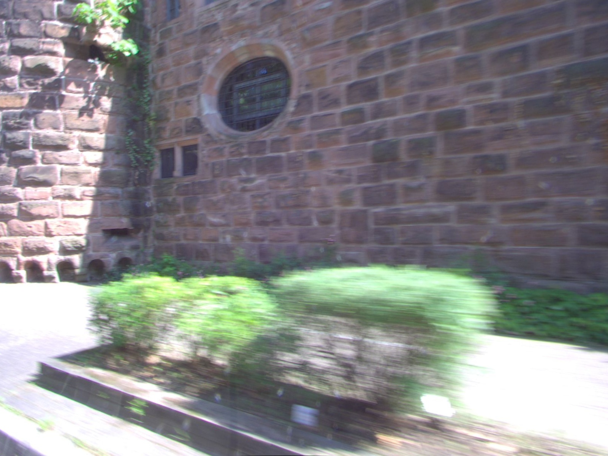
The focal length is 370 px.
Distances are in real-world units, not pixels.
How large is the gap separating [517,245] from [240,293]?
16.1 feet

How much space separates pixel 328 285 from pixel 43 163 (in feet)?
25.3

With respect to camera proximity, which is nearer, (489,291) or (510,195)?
(489,291)

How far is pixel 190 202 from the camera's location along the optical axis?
9.59 m

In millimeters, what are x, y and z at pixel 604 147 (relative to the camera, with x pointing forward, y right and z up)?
(5694, 4353, 1126)

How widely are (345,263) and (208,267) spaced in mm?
3643

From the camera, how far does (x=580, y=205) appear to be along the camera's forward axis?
19.3 ft

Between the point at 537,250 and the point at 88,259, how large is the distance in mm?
9781

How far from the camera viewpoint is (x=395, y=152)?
279 inches

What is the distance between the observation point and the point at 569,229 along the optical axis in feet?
19.6

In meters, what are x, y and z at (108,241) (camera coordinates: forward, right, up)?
(9.72, -5.23, -0.34)

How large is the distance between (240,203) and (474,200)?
16.5 ft

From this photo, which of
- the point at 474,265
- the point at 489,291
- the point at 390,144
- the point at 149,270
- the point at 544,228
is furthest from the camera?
the point at 149,270

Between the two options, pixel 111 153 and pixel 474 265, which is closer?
pixel 474 265

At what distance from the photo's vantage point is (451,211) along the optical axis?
22.1 feet

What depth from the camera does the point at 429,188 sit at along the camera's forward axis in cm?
692

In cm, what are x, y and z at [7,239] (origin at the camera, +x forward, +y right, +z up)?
(880, -732, -27)

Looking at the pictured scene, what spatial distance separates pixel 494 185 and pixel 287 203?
13.1 feet

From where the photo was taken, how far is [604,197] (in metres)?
5.80

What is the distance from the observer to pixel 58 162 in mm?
9050

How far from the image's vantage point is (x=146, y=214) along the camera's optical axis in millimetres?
10189

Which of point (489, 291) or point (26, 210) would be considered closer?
point (489, 291)

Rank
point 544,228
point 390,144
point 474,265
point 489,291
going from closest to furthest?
1. point 489,291
2. point 544,228
3. point 474,265
4. point 390,144
